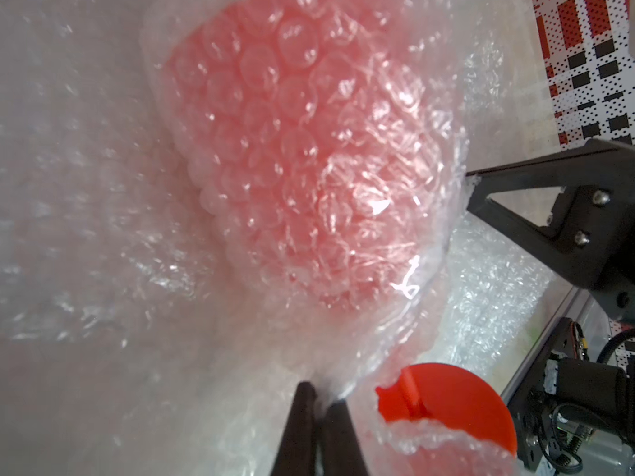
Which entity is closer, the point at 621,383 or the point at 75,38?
the point at 75,38

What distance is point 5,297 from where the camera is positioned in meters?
0.092

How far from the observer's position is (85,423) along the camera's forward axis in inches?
4.18

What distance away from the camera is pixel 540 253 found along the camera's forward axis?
0.561ft

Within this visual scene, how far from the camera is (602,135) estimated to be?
0.496 meters

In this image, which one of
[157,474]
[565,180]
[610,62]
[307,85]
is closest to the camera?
[307,85]

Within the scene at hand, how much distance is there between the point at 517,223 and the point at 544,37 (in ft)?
1.792

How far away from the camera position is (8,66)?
0.095 m

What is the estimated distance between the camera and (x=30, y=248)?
0.312ft

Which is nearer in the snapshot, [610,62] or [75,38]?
[75,38]

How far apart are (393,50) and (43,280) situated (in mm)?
122

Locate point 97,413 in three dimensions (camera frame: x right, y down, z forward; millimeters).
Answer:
(-77, 57, 108)

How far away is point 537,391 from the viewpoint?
341 mm

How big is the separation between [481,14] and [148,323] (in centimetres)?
43.2

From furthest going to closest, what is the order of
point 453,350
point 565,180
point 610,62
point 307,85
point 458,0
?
1. point 610,62
2. point 458,0
3. point 453,350
4. point 565,180
5. point 307,85

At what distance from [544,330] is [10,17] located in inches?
20.21

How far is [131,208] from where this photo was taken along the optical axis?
11.1 cm

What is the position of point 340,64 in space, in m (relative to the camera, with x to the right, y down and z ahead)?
(0.005, -0.037, 0.067)

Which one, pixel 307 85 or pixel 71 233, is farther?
pixel 71 233

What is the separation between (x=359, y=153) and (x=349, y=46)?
2.2 cm

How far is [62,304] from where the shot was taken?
0.332 feet

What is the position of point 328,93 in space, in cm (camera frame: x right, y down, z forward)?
(0.2, -3.1, 6.9)
